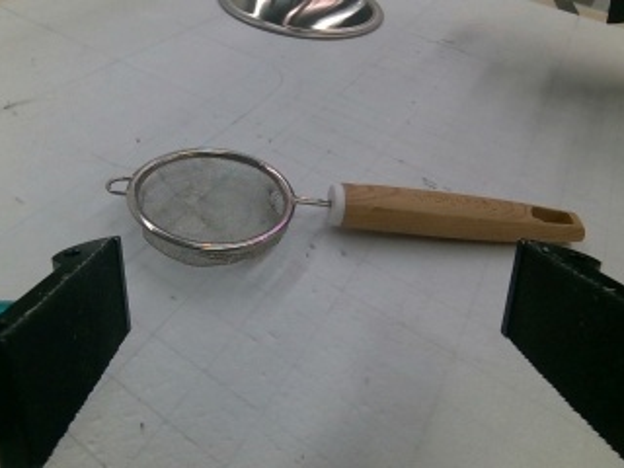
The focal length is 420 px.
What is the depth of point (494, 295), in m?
0.17
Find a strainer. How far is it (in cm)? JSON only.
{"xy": [211, 199], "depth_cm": 19.6}
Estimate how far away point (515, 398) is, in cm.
14.3
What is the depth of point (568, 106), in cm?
30.9
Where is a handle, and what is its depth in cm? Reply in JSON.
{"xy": [377, 209], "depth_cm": 18.1}
